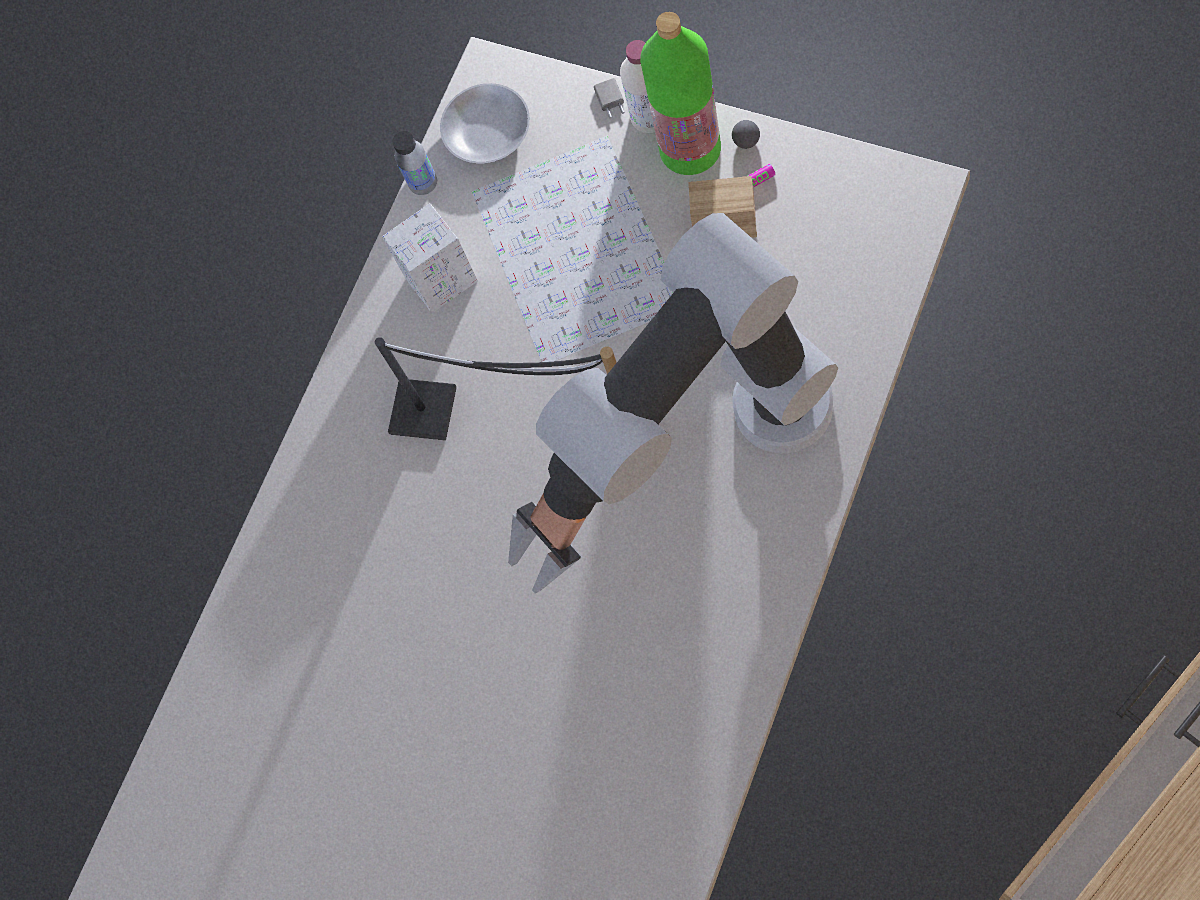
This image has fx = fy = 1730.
Operator: At what distance from the camera does the bottle at (414, 164) appear? Reply in plain English.
Robot: 2.41 m, roughly.
Operator: What distance separates the point at (679, 133) from the camera? Reply in plain English.
Robot: About 2.33 m.
Operator: Which has the larger depth value, the point at (121, 356) or the plug at (609, 95)? Reply in plain English.
Robot: The more distant is the point at (121, 356).
Operator: What's the camera depth reading for the point at (699, 258)? Reply in plain English.
Robot: The depth is 1.81 m.
Operator: Tell me how far into the scene the box at (430, 258) sits, measured from the camera. Reply in plain English.
Robot: Maybe 2.30 m.
